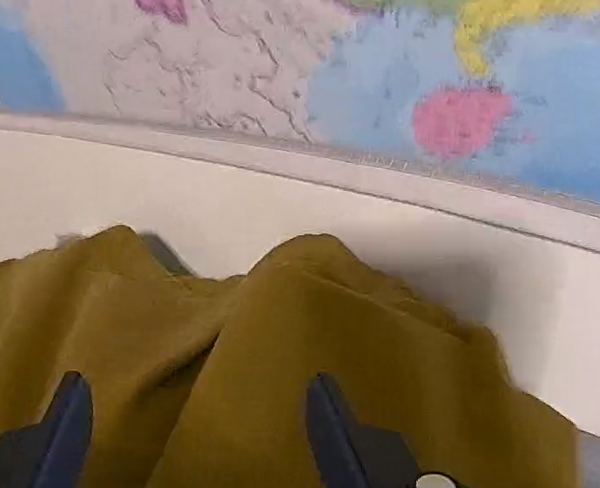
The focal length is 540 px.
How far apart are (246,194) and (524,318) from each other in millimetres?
151

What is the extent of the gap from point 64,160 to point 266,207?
19.4cm

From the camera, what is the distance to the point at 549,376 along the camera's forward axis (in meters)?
0.216

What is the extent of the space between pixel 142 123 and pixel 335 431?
0.248 m

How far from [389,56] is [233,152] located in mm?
104

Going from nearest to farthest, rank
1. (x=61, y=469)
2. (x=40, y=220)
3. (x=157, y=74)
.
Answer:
1. (x=61, y=469)
2. (x=157, y=74)
3. (x=40, y=220)

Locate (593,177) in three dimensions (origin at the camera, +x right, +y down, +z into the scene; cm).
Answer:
(10.5, -2.3, 16.8)

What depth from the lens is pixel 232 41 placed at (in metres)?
0.231

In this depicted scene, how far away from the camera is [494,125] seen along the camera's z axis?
7.19 inches

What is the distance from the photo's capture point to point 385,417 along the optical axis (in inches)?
6.84

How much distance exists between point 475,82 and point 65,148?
0.986 ft

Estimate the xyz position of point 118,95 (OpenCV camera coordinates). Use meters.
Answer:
(-0.105, -0.089, 0.298)

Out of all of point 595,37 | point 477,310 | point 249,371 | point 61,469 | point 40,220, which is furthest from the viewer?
point 40,220

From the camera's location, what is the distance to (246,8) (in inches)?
8.54

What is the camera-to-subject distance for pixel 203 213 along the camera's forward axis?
30.7 cm

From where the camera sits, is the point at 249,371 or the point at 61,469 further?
the point at 249,371

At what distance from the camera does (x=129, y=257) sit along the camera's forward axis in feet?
0.980

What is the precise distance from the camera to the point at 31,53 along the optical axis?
12.87 inches

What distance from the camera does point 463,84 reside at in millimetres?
182

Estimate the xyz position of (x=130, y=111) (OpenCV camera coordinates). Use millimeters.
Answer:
(-98, -80, 300)

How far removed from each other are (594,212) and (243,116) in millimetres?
163

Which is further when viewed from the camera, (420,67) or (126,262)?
(126,262)

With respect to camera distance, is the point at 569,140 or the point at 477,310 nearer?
the point at 569,140
